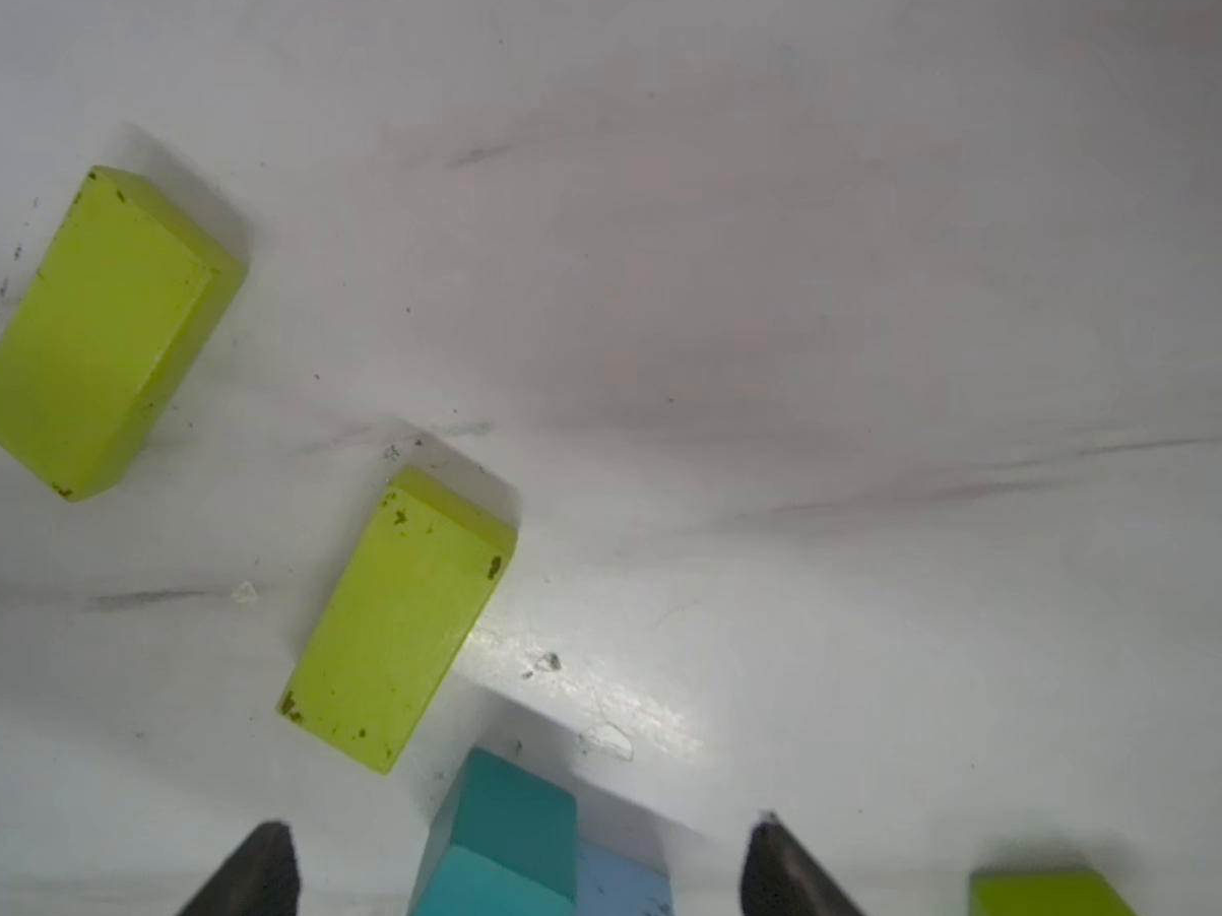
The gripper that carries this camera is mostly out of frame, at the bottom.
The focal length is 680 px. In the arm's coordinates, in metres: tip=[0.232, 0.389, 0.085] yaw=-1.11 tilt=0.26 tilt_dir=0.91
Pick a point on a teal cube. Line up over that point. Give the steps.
Teal cube: pixel (492, 888)
Spot straight below the gripper: (542, 632)
Error right in the picture ~ -0.008 m
Error up in the picture ~ -0.042 m
Picture right, in the arm's axes = (cos(yaw), sin(yaw)) = (cos(-1.11), sin(-1.11)) = (0.445, -0.896)
Picture up, in the arm's axes = (-sin(yaw), cos(yaw)) = (0.896, 0.445)
Move = error right * picture right + error up * picture up = -0.008 * (0.445, -0.896) + (-0.042) * (0.896, 0.445) = (-0.041, -0.012) m
New position = tip + move = (0.232, 0.389) + (-0.041, -0.012) = (0.191, 0.377) m
Length of the move = sqrt((-0.041)**2 + (-0.012)**2) = 0.043 m
Lined up before the move (within 0.02 m)? 0.043 >= 0.02, so no
